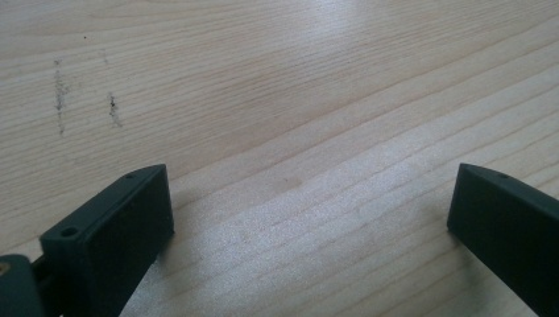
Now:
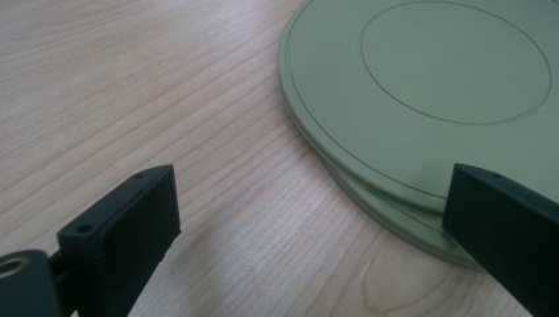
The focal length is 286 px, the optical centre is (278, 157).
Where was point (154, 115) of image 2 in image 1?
[437, 88]
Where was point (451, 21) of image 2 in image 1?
out of view
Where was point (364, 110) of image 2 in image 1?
out of view
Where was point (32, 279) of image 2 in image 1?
on the gripper
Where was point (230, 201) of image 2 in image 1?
hidden
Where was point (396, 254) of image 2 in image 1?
out of view
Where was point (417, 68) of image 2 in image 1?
out of view
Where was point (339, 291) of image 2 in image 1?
out of view
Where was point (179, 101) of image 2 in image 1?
[463, 78]
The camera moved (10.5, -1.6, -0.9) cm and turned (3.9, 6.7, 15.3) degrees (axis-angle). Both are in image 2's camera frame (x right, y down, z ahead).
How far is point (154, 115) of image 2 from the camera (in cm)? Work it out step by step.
In image 1: (437, 88)
Lens distortion: small
Without the rotation = (437, 88) rotated by (-3.9, -6.7, -15.3) degrees = (375, 79)
Disparity in x = 375 − 154 = 221 px
Pixels from centre = 375 − 278 = 97 px
Depth = (focal length × move right − pixels from centre × move ahead) ÷ disparity = (286 × 10.5 − 97 × (-0.9)) ÷ 221 = (3003 − (-87.3)) ÷ 221 = 3090.3 ÷ 221 = 14.0 cm
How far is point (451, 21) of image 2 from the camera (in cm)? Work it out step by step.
In image 1: out of view, so can't triangulate
Depth by eye ≈ 14.2 cm
